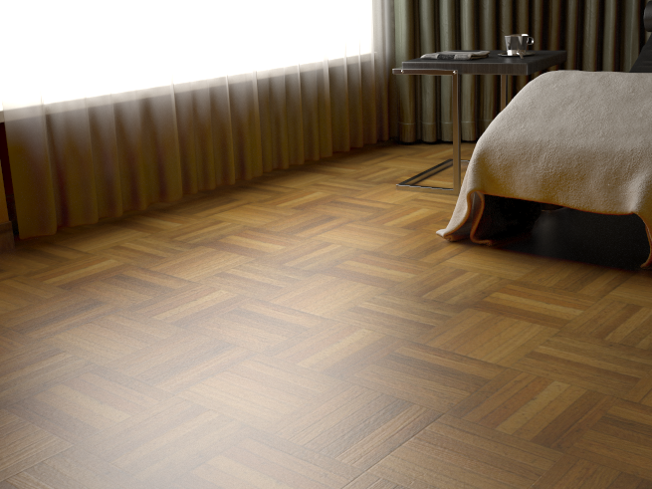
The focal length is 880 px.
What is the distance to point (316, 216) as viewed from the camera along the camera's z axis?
128 inches

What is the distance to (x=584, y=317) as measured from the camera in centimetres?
223

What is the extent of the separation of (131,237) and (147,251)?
0.20 m

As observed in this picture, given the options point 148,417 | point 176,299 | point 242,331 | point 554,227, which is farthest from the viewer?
point 554,227

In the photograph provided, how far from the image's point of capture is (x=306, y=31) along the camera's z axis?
12.8 feet

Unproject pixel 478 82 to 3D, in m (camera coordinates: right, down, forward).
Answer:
(0.77, -0.82, 4.43)

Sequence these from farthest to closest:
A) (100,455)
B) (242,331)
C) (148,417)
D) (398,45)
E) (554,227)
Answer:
(398,45), (554,227), (242,331), (148,417), (100,455)

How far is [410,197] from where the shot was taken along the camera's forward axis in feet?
11.4

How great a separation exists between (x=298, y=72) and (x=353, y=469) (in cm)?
254

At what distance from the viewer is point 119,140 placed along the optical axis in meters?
3.24

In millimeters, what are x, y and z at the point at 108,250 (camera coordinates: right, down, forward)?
(-735, 19, 2972)

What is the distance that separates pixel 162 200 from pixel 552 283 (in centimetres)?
161

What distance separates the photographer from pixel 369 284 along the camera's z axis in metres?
2.53

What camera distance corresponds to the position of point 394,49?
174 inches

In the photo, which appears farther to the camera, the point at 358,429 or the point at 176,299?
the point at 176,299

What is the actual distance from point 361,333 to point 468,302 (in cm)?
34

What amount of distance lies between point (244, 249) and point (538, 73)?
2235mm

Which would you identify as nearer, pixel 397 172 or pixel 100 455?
pixel 100 455

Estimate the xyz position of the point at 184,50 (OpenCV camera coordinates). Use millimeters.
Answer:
(-546, -750, 3369)

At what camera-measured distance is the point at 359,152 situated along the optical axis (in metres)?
4.37

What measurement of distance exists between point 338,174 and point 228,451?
2.35 metres

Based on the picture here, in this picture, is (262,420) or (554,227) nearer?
(262,420)

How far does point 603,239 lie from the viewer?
2.83m
